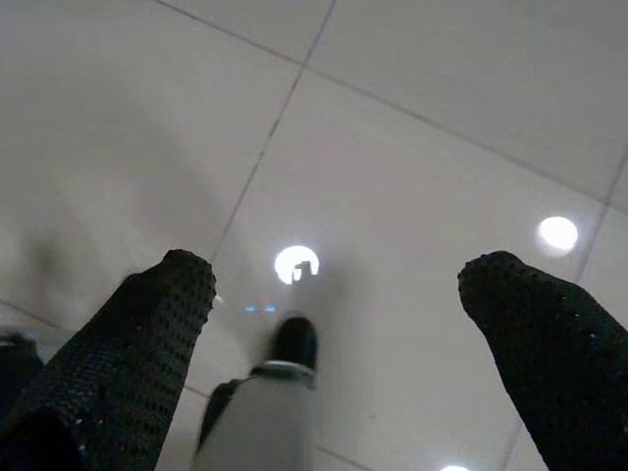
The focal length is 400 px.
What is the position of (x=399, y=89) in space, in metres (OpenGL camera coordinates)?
(0.146, 0.239, -0.666)

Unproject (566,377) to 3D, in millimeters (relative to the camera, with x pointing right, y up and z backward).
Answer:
(45, -26, -70)

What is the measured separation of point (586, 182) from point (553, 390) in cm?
74.9

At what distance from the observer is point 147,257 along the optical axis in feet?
2.122

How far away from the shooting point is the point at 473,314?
0.097 m

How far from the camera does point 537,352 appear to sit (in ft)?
0.247

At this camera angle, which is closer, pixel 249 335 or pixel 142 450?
pixel 142 450

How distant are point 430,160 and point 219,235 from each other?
378mm

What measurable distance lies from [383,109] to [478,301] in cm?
62.4

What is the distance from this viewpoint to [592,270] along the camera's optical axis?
2.194 feet

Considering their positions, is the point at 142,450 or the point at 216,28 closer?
the point at 142,450

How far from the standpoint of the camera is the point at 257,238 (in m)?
0.662

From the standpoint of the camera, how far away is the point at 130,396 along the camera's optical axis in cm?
6.3

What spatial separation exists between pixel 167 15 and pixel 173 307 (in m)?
0.762

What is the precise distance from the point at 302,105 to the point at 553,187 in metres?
0.454

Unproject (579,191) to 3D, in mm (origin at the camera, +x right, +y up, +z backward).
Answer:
(458, 69, -679)

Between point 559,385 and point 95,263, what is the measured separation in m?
0.708

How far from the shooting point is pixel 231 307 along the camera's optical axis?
650 mm

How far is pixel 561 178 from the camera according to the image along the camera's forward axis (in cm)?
68.0

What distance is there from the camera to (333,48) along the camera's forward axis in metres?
0.670
